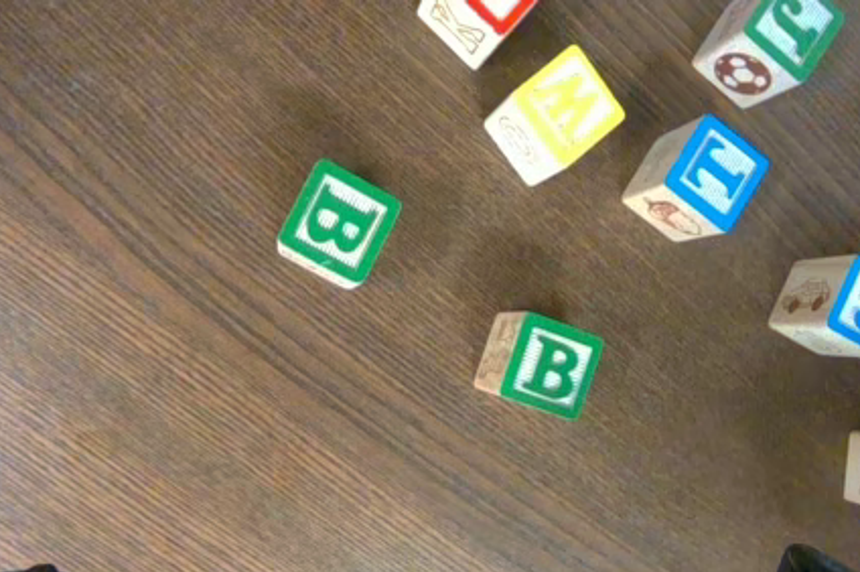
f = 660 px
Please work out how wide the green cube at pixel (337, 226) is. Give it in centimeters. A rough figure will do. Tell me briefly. I'd put it at 3 centimeters.
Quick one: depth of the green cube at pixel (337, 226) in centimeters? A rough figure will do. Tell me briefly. It's roughly 21 centimeters from the lens.
